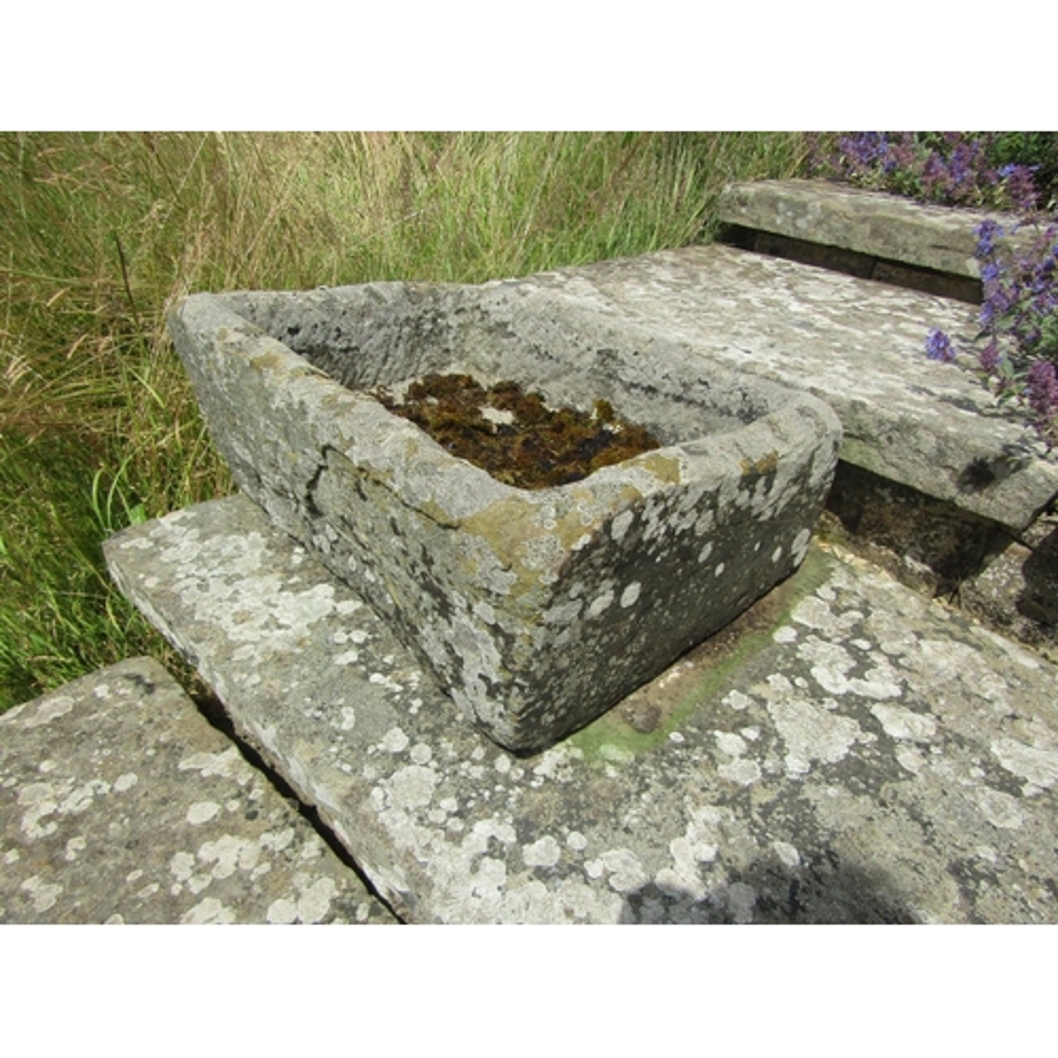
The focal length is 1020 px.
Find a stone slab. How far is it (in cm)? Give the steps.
Position in the image: (862, 223)
Opposite edges: (720, 197), (1025, 242)
Apparent span = √((1025 - 720)² + (242 - 197)²) = 308 px
Actual span ≈ 44.9 cm
Distance from the camera = focal length × actual span / apparent span = 1020 × 44.9 / 308 = 148.7 cm
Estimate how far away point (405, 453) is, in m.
0.83
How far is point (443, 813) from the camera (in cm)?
83.3
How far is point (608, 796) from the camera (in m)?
0.85
